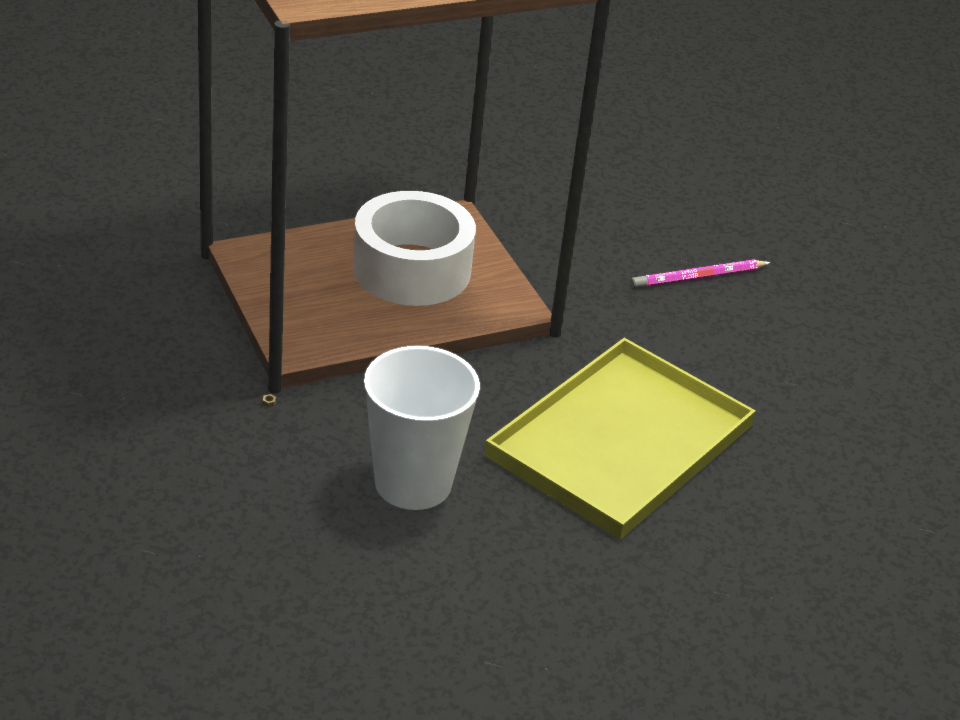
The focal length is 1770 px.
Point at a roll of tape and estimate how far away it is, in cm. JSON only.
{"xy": [413, 267], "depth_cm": 148.0}
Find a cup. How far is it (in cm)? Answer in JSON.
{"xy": [412, 442], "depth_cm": 127.7}
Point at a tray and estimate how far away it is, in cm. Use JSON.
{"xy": [620, 436], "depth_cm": 141.4}
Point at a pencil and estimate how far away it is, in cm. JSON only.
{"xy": [696, 273], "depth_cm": 158.9}
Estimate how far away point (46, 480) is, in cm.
132.2
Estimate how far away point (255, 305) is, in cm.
148.6
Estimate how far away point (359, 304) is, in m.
1.500
